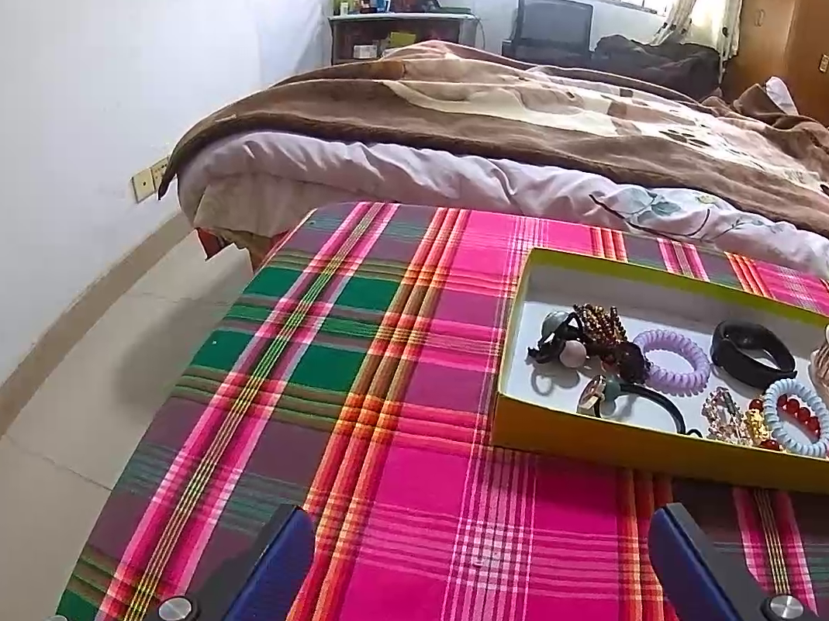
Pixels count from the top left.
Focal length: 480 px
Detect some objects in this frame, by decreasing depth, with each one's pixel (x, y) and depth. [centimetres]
1. black hair tie: [730, 339]; 29.7 cm
2. purple coil hair tie: [671, 382]; 26.4 cm

